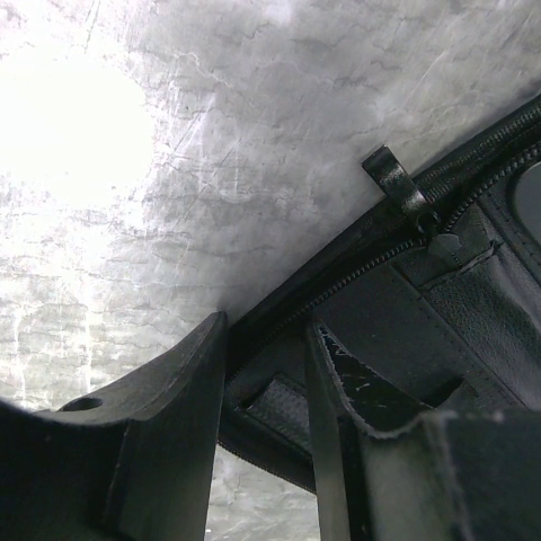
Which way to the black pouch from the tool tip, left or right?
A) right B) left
A) right

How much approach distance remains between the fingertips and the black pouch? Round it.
1 centimeter.

